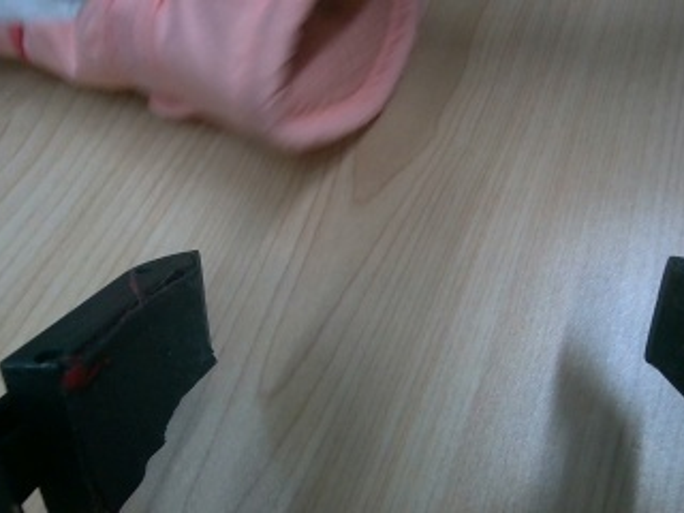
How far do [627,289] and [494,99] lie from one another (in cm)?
7.2

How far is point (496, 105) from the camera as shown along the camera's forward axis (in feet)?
0.473

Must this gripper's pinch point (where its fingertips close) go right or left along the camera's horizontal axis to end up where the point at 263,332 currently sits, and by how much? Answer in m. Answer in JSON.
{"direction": "left", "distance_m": 0.040}

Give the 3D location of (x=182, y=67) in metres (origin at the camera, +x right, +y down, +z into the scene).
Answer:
(-0.042, -0.051, 0.128)

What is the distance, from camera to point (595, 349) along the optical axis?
0.352 feet

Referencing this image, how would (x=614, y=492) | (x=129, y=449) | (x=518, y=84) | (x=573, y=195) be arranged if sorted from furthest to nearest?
(x=518, y=84) → (x=573, y=195) → (x=614, y=492) → (x=129, y=449)

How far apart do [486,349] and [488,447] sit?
23 mm

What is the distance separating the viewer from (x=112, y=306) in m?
0.071

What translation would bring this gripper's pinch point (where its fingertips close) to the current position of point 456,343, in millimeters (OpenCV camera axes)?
(8, 14, 2)

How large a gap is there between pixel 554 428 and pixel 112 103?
0.570 feet

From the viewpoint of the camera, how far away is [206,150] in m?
0.154

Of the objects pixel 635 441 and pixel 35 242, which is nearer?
pixel 635 441

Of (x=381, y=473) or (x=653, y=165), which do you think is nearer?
(x=381, y=473)

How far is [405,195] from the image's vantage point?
5.31 inches

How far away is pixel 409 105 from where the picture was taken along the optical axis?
0.150 m

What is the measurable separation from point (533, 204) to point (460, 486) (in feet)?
0.250

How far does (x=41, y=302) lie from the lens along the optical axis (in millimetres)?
138

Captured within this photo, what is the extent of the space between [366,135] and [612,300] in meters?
0.086

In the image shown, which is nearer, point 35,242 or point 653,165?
point 653,165

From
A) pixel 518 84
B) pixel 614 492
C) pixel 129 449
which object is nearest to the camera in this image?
pixel 129 449

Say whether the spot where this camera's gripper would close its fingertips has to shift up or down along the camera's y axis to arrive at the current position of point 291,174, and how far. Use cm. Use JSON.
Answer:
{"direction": "up", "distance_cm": 3.3}

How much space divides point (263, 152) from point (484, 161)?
0.069m

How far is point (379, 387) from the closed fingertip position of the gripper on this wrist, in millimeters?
27

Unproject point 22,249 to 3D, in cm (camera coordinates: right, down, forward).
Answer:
(-9.5, -0.2, 14.8)

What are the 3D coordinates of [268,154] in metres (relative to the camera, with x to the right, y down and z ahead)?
(-0.023, -0.032, 0.150)

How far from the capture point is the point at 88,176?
0.157 m

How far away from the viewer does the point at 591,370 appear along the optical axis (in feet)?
0.346
